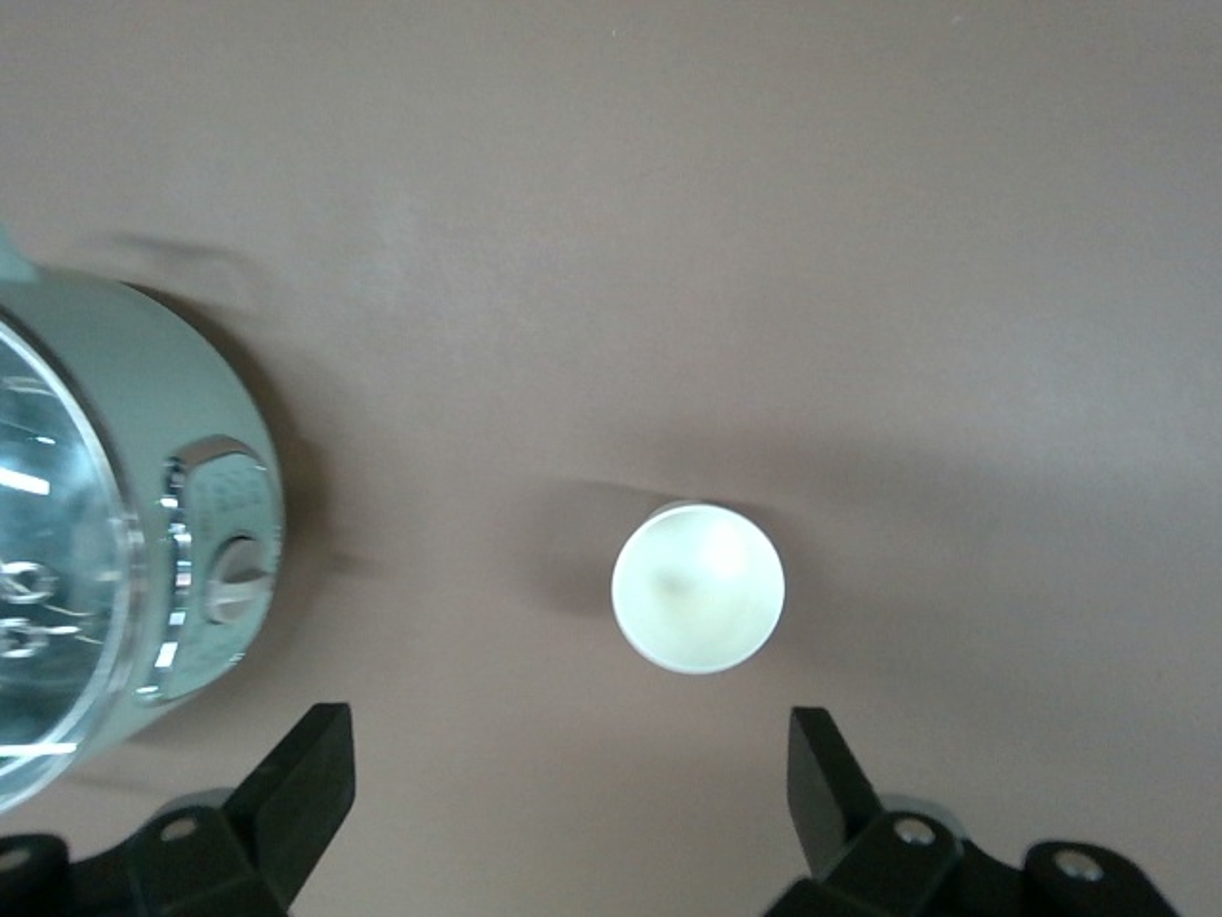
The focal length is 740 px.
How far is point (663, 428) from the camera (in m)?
0.41
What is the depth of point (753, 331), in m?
0.40
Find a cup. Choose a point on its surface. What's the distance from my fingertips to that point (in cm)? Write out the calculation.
Where the fingertips would meet: pixel (570, 746), depth ≈ 16.4 cm
Cup: pixel (697, 581), depth ≈ 34.4 cm
Forward = object depth - fingertip depth = 34.4 - 16.4 = 18.0 cm
Right of the fingertips ≈ 4.8 cm
Down from the fingertips ≈ -0.9 cm
Straight-line distance = √(forward² + right² + down²) = √(18.0² + 4.8² + (-0.9)²) = 18.7 cm
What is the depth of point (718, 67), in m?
0.38
